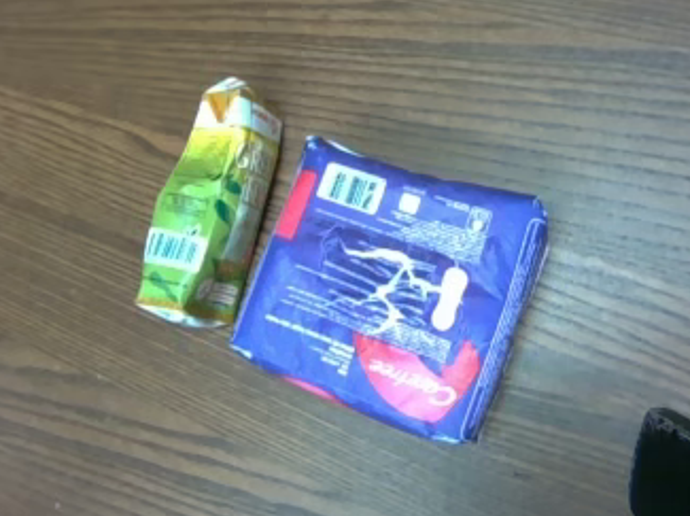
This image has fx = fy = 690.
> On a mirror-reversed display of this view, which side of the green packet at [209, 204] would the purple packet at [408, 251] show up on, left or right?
left
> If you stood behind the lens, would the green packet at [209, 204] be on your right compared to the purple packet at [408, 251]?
no
